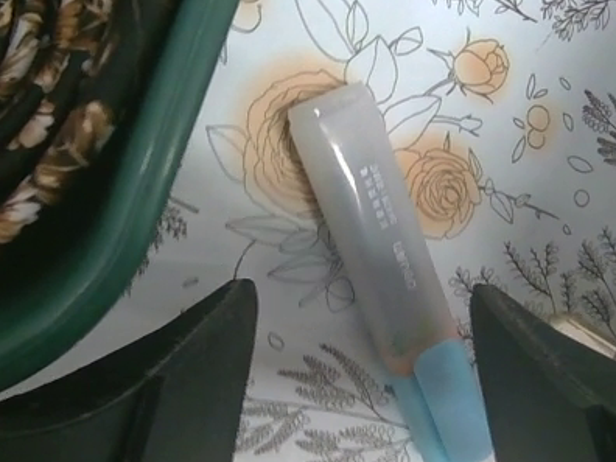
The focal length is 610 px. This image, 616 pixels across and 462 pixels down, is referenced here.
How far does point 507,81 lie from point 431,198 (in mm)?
43

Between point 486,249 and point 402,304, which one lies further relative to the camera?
point 486,249

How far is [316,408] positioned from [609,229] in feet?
0.378

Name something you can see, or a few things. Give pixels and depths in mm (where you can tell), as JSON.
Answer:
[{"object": "blue cap", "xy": [453, 414], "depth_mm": 170}, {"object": "green tray", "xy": [178, 109]}]

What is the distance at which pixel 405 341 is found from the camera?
16.4 cm

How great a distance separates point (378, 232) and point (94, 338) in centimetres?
7.5

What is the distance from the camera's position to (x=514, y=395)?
10.4 centimetres

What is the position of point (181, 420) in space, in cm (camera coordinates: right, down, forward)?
(-1.9, 2.9, 9.5)

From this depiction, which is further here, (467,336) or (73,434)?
(467,336)

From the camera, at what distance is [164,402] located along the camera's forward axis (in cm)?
8.7

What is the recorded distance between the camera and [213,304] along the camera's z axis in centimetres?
12.7

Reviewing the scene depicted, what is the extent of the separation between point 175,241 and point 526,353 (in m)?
0.093

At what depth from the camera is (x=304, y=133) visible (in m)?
0.154

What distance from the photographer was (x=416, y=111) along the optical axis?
0.561ft

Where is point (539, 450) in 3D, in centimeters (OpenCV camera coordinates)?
(3.5, 3.3, 8.9)

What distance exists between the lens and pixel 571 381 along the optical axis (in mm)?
82

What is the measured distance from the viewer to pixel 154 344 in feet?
0.341

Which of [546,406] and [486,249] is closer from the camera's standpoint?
[546,406]
